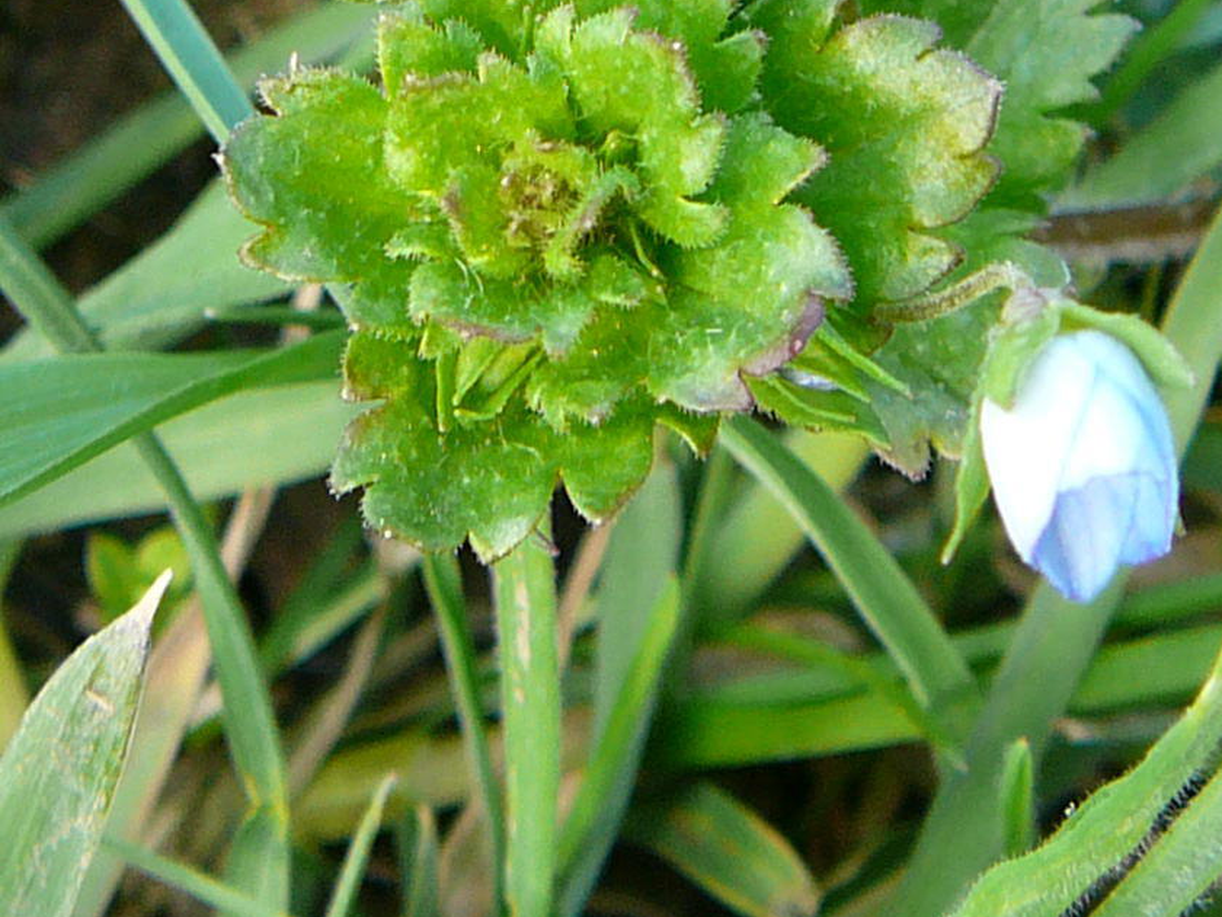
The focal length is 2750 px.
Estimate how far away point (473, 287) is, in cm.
9.0
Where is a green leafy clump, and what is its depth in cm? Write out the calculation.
Location: (662, 155)
Edge pixels: (249, 253), (1117, 44)
Apparent size = sqrt((1117 - 249)^2 + (253 - 44)^2) = 893 px
Physical size: about 3.0 cm
Depth = focal length * physical size / apparent size = 2750 * 3.0 / 893 = 9.2 cm
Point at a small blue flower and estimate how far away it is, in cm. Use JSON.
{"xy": [1083, 463], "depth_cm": 8.3}
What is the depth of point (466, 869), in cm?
11.5
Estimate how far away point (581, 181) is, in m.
0.090
